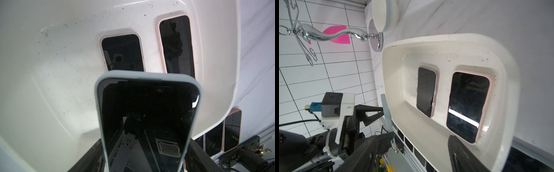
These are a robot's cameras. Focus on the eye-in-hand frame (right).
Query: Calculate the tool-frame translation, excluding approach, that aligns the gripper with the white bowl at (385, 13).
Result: 8.7cm to the left, 14.2cm up
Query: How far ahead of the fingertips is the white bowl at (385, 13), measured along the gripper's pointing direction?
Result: 28.9cm
